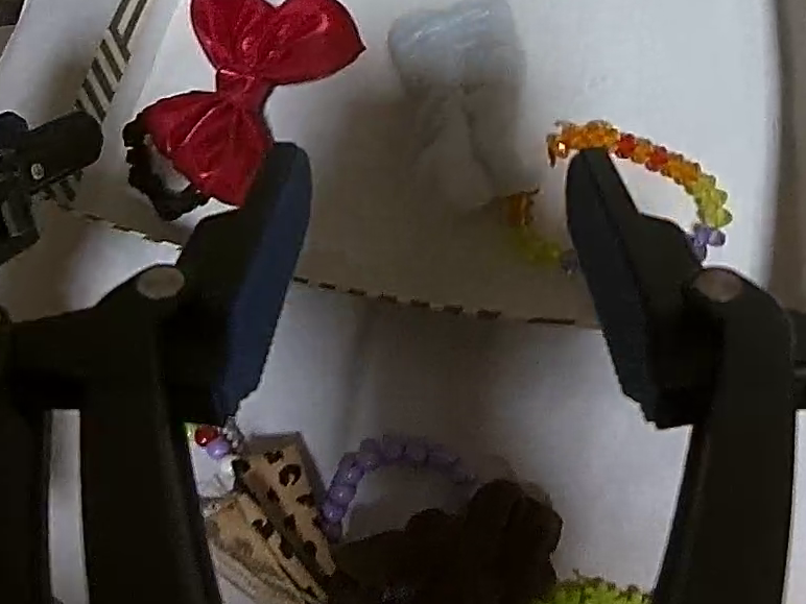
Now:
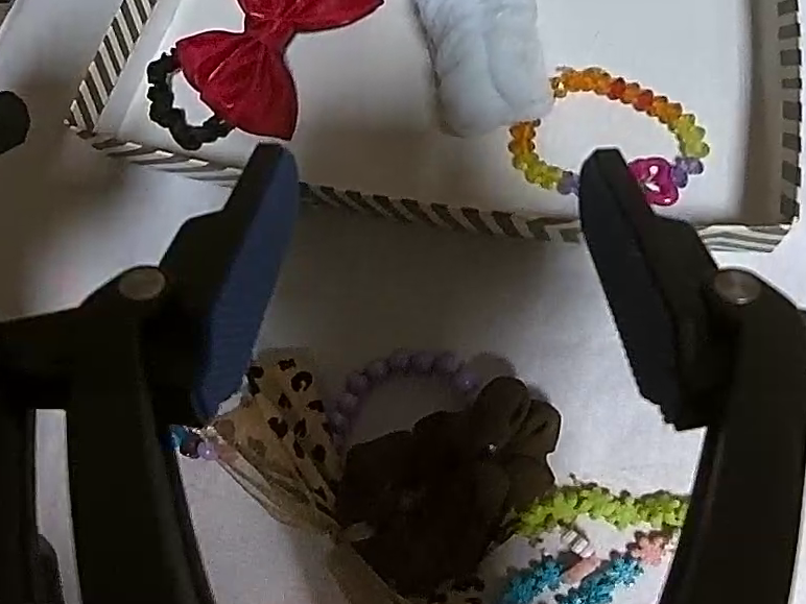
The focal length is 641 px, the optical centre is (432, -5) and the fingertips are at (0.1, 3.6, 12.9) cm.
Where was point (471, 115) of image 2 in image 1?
[457, 189]
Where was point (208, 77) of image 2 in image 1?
[181, 143]
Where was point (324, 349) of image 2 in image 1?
[313, 432]
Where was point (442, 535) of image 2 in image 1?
out of view
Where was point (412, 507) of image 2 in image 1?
out of view
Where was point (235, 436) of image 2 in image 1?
[220, 536]
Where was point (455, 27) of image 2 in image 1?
[435, 88]
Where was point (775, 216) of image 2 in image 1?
out of view
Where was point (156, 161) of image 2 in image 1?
[137, 230]
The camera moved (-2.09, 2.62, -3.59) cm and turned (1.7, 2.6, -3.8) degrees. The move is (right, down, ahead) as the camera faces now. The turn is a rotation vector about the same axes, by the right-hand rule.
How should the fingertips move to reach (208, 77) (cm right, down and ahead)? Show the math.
Same point in image 1: (181, 143)
Lens distortion: too large to triangulate
Depth: about 28.9 cm
Right of the camera: about -10.6 cm
Down from the camera: about 3.9 cm
Offset = (right, down, depth) - fingertips = (-10.6, 3.9, 28.9) - (0.1, 3.6, 12.9) = (-10.7, 0.3, 16.0) cm
Between the fingers? no
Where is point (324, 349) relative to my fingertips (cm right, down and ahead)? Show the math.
Same point in image 1: (313, 432)
Lens distortion: too large to triangulate
Depth: about 22.5 cm
Right of the camera: about -4.3 cm
Down from the camera: about 14.2 cm
Offset = (right, down, depth) - fingertips = (-4.3, 14.2, 22.5) - (0.1, 3.6, 12.9) = (-4.4, 10.6, 9.6) cm
Between the fingers? no
